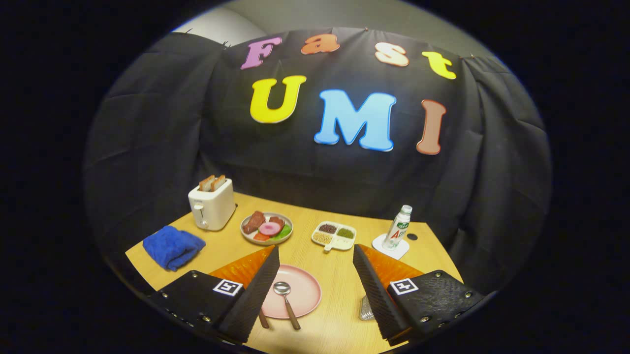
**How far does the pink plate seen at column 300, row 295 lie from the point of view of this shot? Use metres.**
0.289 metres from the camera.

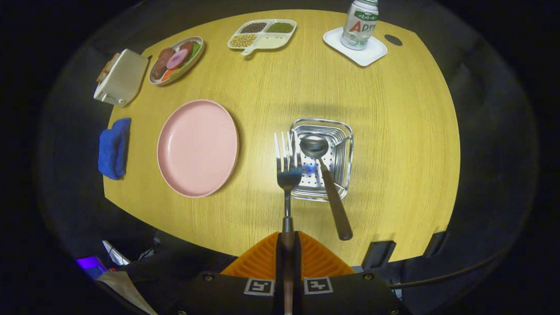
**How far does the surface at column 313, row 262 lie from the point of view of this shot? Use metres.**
0.085 metres from the camera.

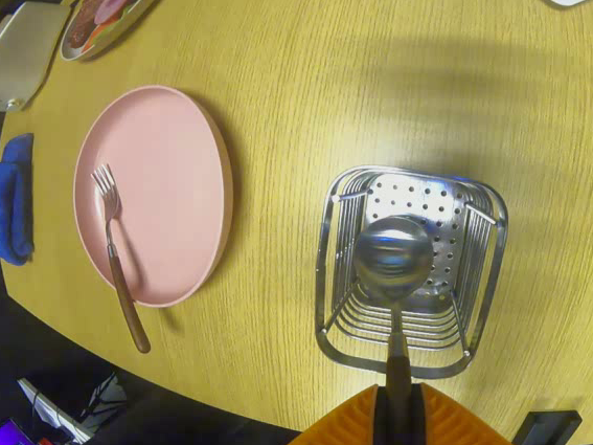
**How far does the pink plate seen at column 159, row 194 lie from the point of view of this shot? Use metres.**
0.309 metres from the camera.

